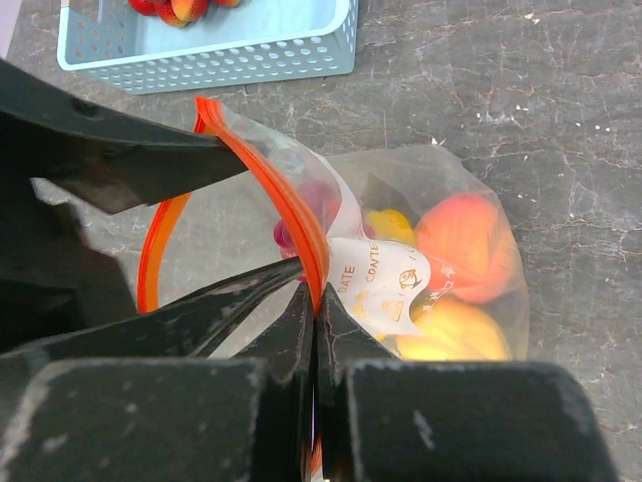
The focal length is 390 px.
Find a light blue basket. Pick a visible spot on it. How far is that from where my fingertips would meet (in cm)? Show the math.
Where the fingertips would meet: pixel (316, 286), depth: about 14.9 cm
Light blue basket: pixel (262, 40), depth: about 31.3 cm
Forward = object depth - fingertip depth = 31.3 - 14.9 = 16.4 cm
Right of the fingertips: about -4.5 cm
Down from the fingertips: about -17.9 cm
Distance = sqrt(forward^2 + right^2 + down^2) = sqrt(16.4^2 + (-4.5)^2 + (-17.9)^2) = 24.7 cm
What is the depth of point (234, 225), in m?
0.400
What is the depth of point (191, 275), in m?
0.412
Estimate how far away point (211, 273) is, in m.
0.405
